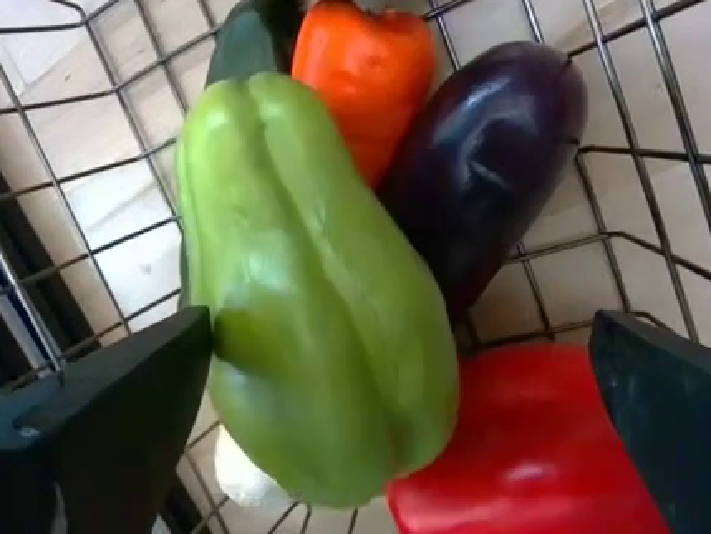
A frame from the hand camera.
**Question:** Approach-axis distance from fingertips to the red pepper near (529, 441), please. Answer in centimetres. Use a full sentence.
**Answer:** Measured along the approach axis, the fingertips are short of the red pepper near (529, 441) by 2.3 cm.

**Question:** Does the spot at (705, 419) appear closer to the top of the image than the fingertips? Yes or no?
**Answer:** No.

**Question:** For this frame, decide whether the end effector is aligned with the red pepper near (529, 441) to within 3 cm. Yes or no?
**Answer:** no

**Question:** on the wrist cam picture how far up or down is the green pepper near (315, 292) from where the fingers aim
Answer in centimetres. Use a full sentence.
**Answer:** Relative to where the jaws point in the wrist view, the green pepper near (315, 292) is 0.8 cm up.

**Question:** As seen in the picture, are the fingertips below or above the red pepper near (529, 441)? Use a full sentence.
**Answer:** The fingertips appear above the red pepper near (529, 441) in the picture.

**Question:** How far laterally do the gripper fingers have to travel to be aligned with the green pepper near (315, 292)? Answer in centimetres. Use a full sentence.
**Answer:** With respect to the gripper tips, the lateral displacement of the green pepper near (315, 292) is 1.4 cm to the left.

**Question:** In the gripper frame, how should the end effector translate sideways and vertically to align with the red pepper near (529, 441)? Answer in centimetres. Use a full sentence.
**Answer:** To center the red pepper near (529, 441) on the tool axis, the gripper moves 4.3 cm to the right and 4.7 cm down.

